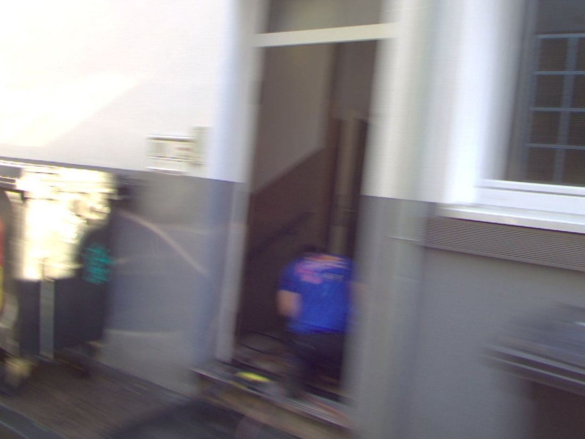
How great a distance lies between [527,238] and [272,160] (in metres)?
3.16

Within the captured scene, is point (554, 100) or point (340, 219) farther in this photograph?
point (340, 219)

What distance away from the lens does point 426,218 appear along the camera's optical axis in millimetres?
2543

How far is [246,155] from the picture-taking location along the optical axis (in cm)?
359

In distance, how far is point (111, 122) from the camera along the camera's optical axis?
156 inches

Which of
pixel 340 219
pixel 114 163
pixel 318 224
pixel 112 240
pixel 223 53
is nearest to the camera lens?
pixel 223 53

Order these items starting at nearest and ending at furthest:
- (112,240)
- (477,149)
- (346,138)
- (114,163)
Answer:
(477,149) → (112,240) → (114,163) → (346,138)

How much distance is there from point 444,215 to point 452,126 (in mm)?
425

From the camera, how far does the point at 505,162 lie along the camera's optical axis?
2654mm

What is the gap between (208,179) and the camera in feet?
11.2

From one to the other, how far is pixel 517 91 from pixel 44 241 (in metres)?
2.75

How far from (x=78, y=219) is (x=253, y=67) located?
148 centimetres

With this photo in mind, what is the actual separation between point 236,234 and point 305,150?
1.61 m

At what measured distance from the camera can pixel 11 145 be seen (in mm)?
4677

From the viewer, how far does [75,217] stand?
3.26 metres

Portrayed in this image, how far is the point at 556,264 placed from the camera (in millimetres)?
2226

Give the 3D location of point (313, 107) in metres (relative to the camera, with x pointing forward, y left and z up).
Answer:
(4.91, -0.20, 1.02)

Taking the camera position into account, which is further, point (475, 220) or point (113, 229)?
point (113, 229)

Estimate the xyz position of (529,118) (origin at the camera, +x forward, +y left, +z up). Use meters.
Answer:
(2.57, -1.19, 0.49)

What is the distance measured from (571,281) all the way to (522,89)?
98cm

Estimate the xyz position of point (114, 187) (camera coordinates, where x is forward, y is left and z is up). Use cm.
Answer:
(344, 114, 20)

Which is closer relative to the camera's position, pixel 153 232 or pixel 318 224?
pixel 153 232

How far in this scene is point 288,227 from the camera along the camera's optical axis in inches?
190
